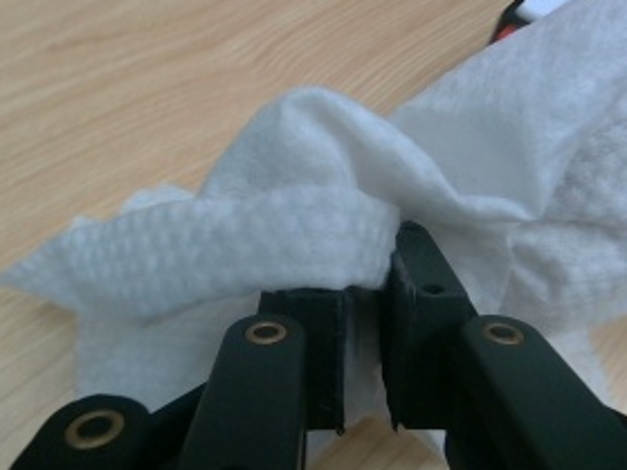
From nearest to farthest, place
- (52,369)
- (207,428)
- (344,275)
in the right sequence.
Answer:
(207,428) → (344,275) → (52,369)

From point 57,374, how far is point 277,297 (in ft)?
0.263

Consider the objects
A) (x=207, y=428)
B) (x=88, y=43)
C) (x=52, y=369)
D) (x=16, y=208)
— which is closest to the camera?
(x=207, y=428)

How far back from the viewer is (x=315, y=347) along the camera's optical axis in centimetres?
6.3

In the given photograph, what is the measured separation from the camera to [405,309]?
0.209 ft

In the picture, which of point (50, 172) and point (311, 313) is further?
point (50, 172)

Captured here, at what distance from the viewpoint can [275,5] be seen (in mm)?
182

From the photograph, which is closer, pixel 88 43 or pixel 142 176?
pixel 142 176

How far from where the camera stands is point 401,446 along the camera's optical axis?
111 mm

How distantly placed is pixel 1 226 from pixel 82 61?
0.064 m

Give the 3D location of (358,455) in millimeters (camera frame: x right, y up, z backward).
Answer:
(10, -50, -109)

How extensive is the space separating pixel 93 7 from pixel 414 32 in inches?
4.62

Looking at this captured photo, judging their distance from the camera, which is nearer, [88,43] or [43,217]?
[43,217]

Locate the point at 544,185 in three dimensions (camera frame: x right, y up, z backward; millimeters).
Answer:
(31, 7, -65)

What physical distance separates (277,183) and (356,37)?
0.130 m

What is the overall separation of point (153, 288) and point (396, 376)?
1.44 inches

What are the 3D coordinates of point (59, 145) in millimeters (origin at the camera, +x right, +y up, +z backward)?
(-77, 27, -147)

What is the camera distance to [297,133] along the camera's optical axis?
6.2cm

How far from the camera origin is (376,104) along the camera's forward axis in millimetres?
160

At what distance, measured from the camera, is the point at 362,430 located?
11.2 cm

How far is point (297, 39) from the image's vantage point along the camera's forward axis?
17.4 cm

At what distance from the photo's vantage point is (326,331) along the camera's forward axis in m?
0.062
